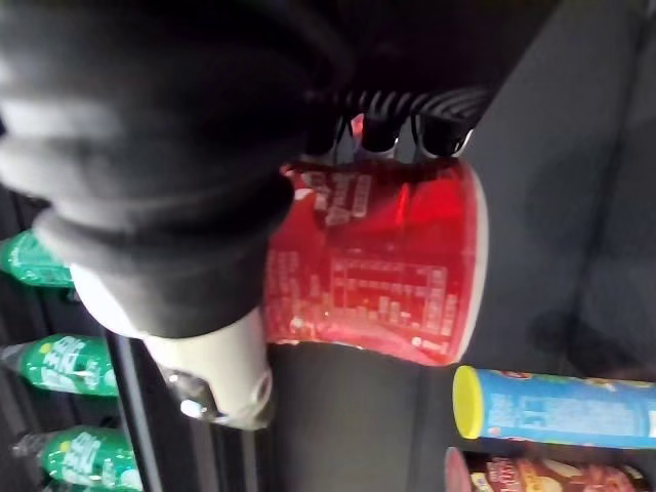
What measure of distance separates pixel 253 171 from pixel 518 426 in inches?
11.08

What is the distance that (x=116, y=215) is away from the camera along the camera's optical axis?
4.8cm

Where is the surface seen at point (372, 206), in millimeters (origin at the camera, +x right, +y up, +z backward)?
(16, 16, -93)

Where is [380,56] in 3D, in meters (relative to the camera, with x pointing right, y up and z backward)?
(0.013, 0.043, -0.066)

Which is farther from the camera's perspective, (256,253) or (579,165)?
(579,165)

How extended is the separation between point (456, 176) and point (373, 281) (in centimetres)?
4.0

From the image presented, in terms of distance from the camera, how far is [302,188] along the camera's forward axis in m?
0.096

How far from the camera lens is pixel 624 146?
302 millimetres

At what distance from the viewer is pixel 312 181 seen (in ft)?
0.320

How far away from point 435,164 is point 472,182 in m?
0.013

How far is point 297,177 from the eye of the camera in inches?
3.81

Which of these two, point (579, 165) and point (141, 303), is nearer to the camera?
point (141, 303)

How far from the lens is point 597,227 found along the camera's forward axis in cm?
33.0

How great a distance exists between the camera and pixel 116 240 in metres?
0.051

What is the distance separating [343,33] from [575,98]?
376mm

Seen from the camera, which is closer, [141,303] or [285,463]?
[141,303]

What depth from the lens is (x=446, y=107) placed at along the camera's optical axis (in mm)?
82

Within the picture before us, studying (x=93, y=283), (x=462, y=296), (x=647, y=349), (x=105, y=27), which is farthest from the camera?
(x=647, y=349)

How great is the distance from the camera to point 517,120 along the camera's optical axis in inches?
12.86

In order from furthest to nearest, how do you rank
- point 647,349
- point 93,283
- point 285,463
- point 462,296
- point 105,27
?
1. point 285,463
2. point 647,349
3. point 462,296
4. point 93,283
5. point 105,27

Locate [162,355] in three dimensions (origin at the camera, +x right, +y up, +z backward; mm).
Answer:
(-37, -23, -73)

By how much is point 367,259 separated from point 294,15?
0.061 m

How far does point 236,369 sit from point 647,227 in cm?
39.0
